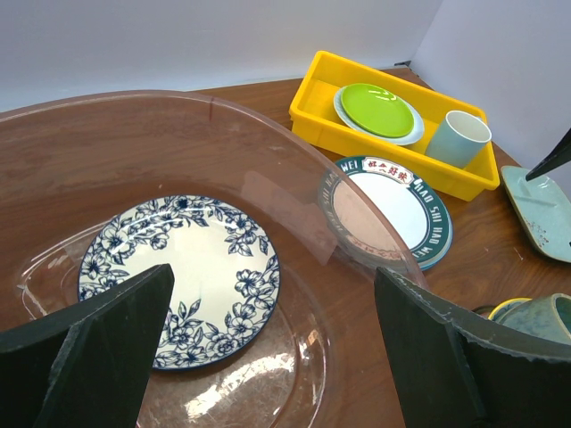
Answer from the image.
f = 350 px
The camera is separated from the spot at pixel (146, 224) by 423 millimeters.
The estimated depth of the spot at pixel (59, 80) from the camera is 530 millimeters.
In this image, the depth of the spot at pixel (27, 34) is roughly 469 millimeters.
From where the picture was taken, the spot at pixel (431, 100) is about 724 millimeters away.
